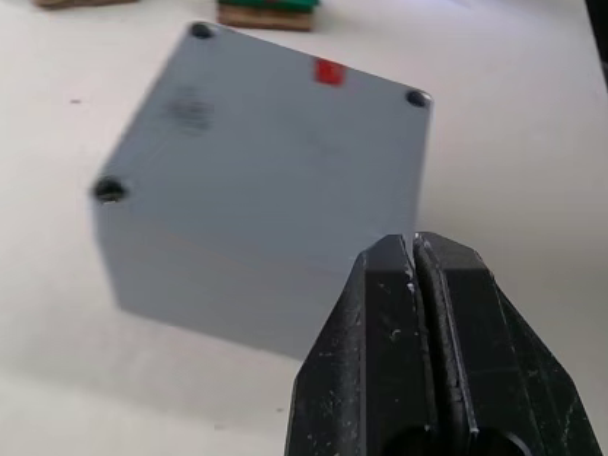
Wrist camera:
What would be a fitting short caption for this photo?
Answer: Gripper above a grey box
Please tell me the depth of the lid at x=269, y=130 as seen from the camera. Give it in centimetres.
Answer: 15.9
How far is the spot at x=384, y=152 from me, looking through this camera, in centimetres?
Answer: 16.0
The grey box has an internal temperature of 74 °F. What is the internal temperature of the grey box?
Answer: The internal temperature of the grey box is 74 °F.
What distance is the spot at x=420, y=332 from the camera at, in centimetres?
Answer: 6.8
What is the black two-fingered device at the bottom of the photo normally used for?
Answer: It is used for grasping and holding objects.
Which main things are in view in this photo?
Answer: Grey box, black gripper, pale surface, green and brown object
